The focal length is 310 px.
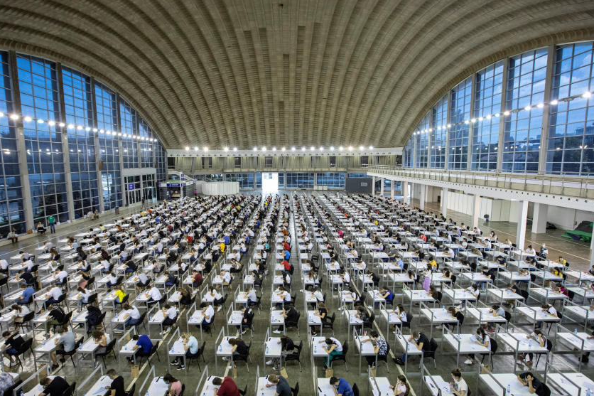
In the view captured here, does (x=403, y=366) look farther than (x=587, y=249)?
No

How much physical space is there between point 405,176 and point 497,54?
13733 mm

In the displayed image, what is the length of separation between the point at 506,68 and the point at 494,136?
6010mm

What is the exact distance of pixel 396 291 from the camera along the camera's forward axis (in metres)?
13.5

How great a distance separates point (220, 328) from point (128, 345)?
10.3 ft

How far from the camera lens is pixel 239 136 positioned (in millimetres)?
50568

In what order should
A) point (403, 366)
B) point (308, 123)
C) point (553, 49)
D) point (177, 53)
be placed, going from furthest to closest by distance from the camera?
point (308, 123), point (177, 53), point (553, 49), point (403, 366)

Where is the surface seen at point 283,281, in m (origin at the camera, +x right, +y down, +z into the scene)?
(-0.52, 3.19, 11.93)

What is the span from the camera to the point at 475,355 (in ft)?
28.3

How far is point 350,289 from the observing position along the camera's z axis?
1296 centimetres

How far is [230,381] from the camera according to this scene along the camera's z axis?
20.8 feet

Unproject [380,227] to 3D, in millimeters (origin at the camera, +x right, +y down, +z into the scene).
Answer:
(5715, 2023, 21689)

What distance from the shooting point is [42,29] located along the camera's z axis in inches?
914

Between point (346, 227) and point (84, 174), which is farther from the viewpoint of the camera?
point (84, 174)

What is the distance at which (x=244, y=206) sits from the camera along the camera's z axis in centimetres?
3387

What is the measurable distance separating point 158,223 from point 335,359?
1959cm

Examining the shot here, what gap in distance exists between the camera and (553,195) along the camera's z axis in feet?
50.0

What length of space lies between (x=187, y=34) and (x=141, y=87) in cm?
1042

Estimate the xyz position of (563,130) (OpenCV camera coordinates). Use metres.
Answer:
(19.05, -4.82, 23.10)

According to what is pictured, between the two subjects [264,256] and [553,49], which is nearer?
[264,256]

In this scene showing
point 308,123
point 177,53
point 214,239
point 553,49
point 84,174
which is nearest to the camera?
point 214,239

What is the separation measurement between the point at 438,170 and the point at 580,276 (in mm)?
19811

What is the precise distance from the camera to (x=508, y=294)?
10.6 metres
